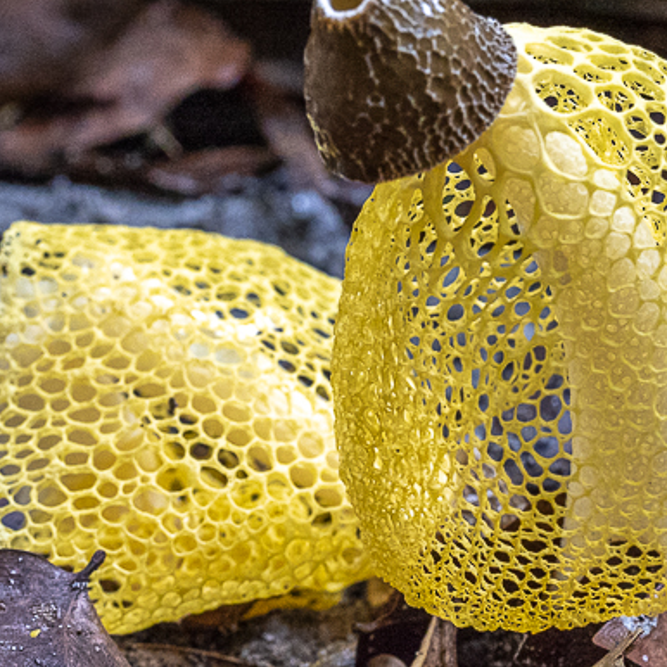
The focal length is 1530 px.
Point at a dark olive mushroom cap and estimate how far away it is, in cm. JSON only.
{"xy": [400, 75], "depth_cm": 20.3}
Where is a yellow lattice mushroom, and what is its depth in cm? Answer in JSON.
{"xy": [586, 317], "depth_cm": 23.0}
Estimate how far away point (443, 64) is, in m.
0.206
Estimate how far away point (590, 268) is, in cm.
22.6
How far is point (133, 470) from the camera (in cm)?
27.0
